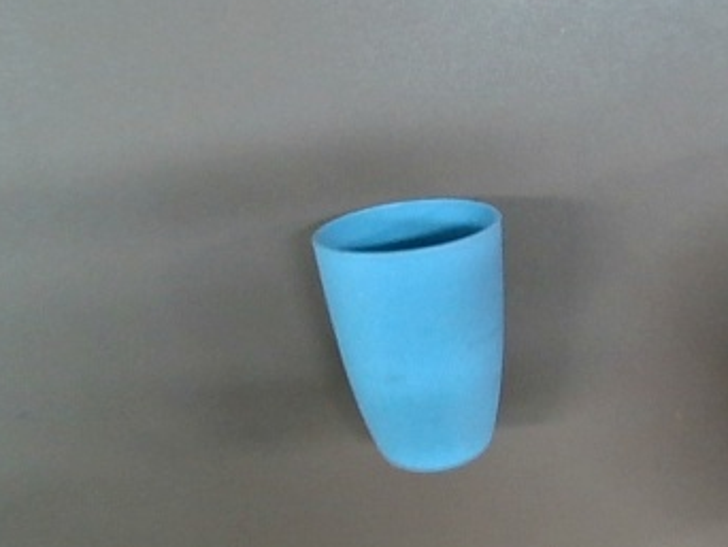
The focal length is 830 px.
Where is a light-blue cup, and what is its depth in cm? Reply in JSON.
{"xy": [411, 277], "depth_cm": 30.8}
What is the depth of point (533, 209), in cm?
37.1
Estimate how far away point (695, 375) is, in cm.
39.6
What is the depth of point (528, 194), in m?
0.37
